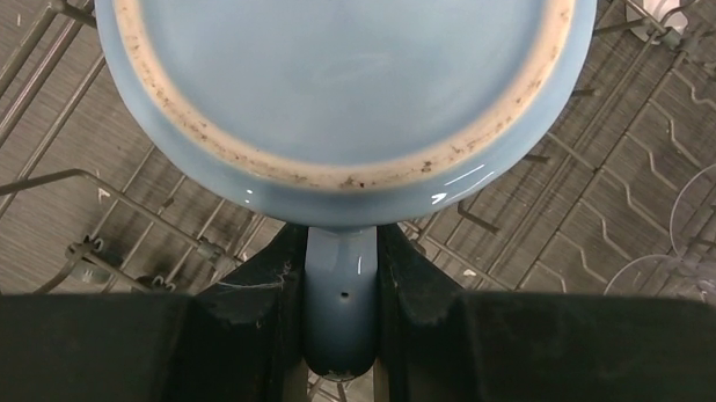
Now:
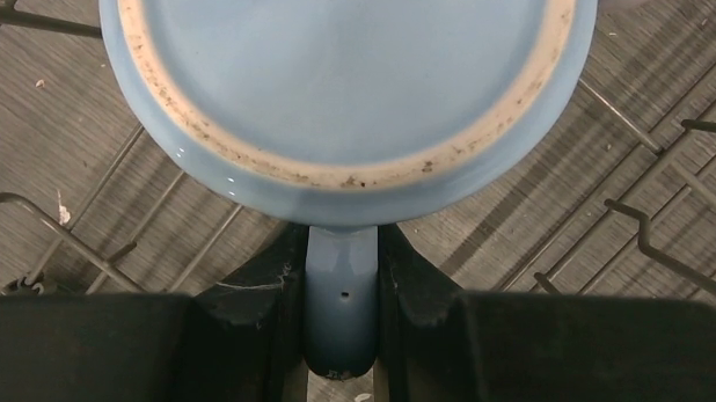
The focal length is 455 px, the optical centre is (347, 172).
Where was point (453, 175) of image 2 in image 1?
moved
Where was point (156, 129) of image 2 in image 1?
moved
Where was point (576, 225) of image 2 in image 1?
hidden
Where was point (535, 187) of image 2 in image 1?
hidden
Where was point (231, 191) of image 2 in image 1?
moved
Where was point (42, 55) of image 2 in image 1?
[83, 69]
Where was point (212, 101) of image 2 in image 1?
moved
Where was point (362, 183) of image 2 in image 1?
moved
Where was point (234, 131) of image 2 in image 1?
moved
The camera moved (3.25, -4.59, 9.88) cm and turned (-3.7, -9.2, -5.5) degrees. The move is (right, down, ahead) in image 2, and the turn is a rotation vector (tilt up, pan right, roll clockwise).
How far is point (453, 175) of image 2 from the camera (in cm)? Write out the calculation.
Same point in image 1: it moved, so can't triangulate
Estimated depth ≈ 8.2 cm
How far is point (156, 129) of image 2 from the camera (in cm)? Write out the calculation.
Same point in image 1: it moved, so can't triangulate
Estimated depth ≈ 8.8 cm
